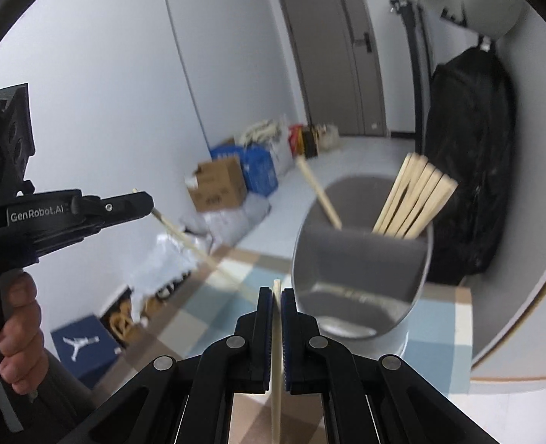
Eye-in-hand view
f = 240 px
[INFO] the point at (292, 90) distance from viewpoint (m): 2.079
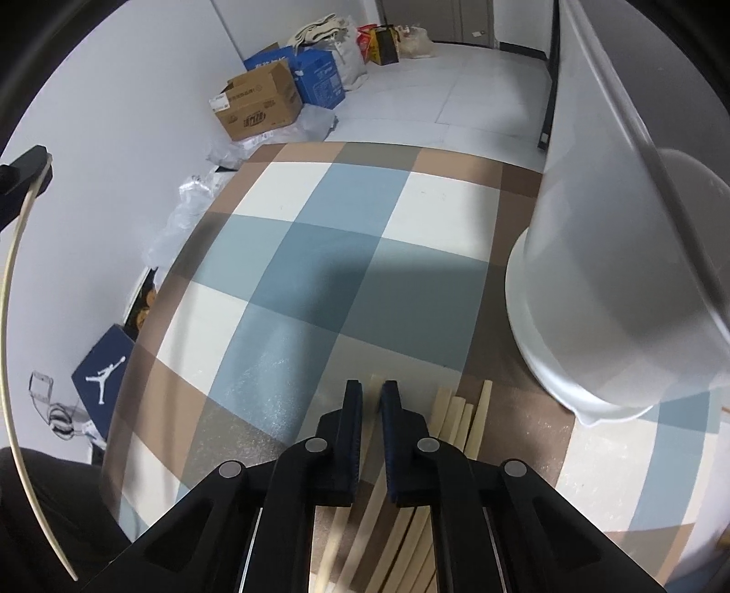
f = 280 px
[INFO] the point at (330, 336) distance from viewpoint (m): 0.138
